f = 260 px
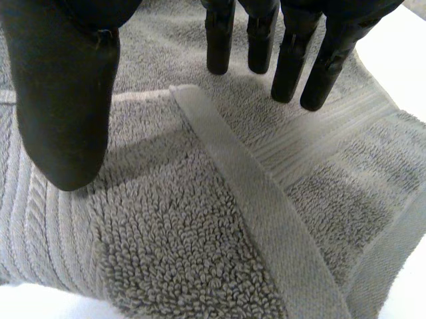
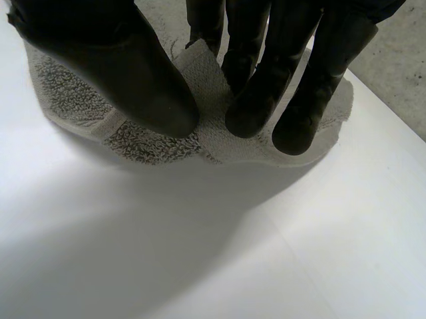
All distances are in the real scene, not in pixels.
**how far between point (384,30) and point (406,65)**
9.2 cm

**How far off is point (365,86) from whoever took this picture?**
58.5 cm

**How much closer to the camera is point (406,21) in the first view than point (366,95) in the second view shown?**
8.5 cm

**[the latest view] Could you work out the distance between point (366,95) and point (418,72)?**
10.9 cm

